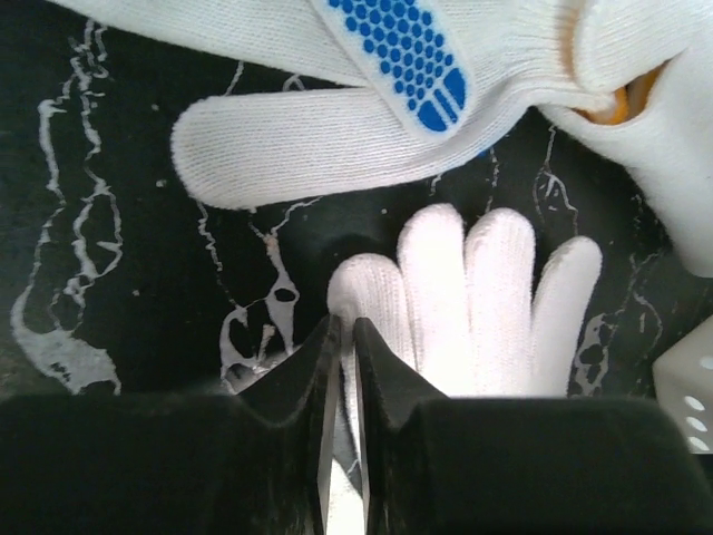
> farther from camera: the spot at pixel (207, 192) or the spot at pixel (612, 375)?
The spot at pixel (612, 375).
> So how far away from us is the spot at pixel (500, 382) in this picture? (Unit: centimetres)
17.3 cm.
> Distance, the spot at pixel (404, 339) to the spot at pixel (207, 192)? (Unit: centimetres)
8.2 cm.
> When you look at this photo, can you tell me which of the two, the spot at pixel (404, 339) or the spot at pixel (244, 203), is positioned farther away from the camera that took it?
The spot at pixel (404, 339).
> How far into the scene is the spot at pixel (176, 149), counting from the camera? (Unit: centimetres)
11.7 cm.
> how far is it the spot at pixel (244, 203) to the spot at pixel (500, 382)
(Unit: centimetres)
12.0 cm.
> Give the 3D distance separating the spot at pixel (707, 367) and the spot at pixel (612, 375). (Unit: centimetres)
4.2 cm.
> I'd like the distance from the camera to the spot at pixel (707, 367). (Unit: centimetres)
21.0 cm.
